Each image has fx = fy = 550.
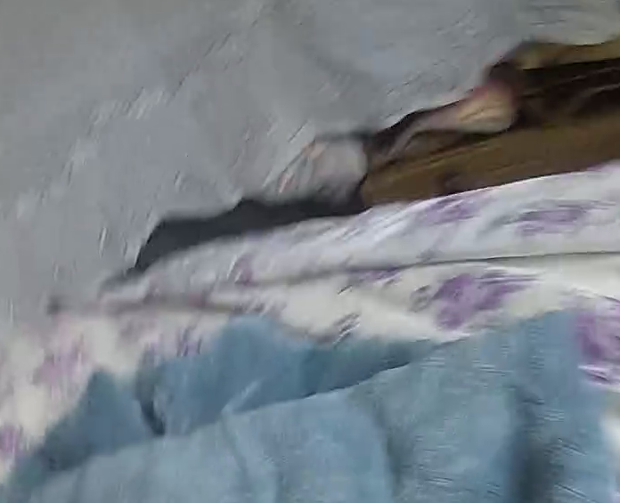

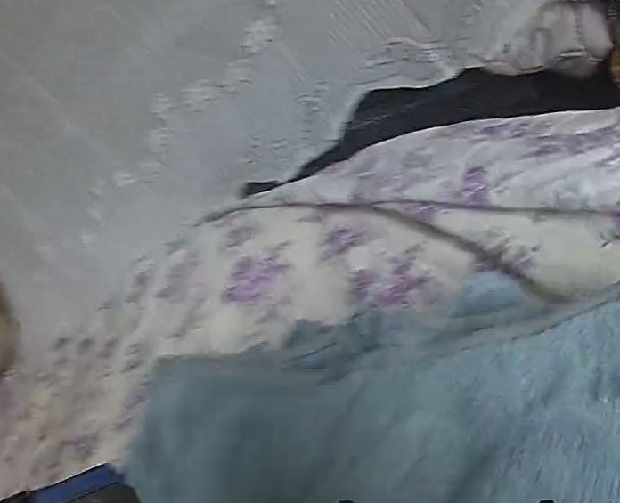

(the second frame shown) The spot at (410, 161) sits 16.8 in from the camera.
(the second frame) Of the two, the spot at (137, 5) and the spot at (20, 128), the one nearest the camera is the spot at (137, 5).
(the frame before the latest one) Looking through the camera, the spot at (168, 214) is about 26.8 in away.
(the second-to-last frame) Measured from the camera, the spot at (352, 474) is 7.4 in away.
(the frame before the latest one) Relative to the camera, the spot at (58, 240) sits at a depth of 28.1 in.
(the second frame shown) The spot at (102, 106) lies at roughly 29.0 in from the camera.
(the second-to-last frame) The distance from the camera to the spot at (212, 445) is 9.2 in.
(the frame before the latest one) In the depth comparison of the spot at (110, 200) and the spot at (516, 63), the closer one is the spot at (516, 63).
